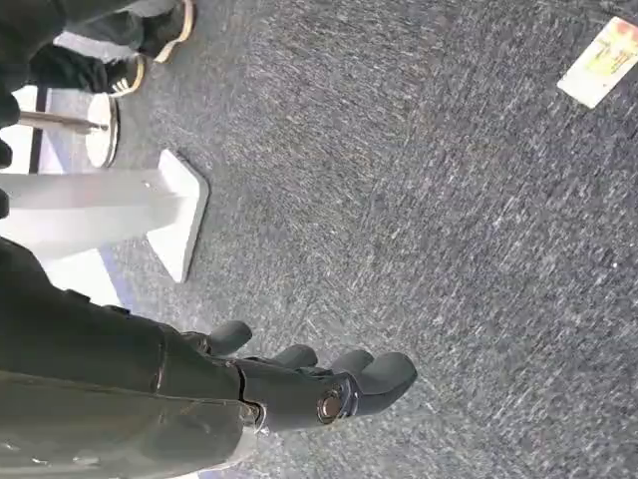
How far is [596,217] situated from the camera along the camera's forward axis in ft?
1.93

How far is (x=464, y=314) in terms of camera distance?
71.9cm

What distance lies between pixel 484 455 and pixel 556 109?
540 mm

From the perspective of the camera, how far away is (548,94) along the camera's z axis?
2.045 ft

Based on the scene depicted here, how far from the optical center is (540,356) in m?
0.64

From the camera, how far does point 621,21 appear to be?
56.4 centimetres

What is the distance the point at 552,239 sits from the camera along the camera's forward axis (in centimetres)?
62.4

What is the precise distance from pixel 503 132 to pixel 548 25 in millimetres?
154

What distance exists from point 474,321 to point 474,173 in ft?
0.79

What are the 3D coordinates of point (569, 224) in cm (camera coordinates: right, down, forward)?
(34.7, -2.1, 60.9)

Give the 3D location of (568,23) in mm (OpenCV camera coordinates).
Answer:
(343, -297, 605)

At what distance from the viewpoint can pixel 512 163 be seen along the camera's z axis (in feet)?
2.17

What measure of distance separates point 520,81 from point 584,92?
89 millimetres

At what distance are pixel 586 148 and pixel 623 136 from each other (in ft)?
0.14

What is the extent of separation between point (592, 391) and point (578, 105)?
0.39 metres

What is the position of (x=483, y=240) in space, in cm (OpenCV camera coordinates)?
(26.1, 0.2, 69.4)

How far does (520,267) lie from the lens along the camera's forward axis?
65.5 centimetres

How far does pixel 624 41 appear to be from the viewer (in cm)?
56.2
